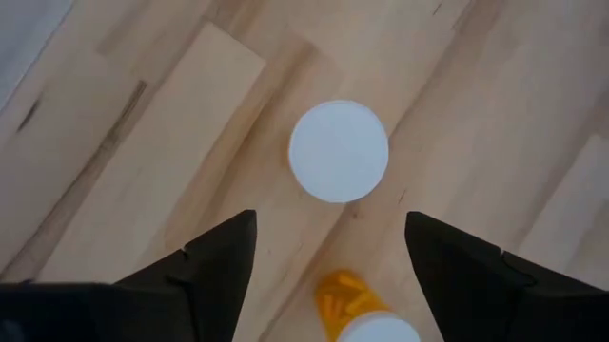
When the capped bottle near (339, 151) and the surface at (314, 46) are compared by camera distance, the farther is the surface at (314, 46).
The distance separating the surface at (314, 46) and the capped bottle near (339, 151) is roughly eight centimetres.
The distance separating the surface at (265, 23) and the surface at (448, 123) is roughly thirteen centimetres.
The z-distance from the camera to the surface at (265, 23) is seventeen centimetres.
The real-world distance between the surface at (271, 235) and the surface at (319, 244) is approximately three centimetres.
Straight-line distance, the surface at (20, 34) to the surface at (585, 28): thirty-six centimetres.
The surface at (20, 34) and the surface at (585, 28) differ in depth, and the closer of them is the surface at (20, 34).
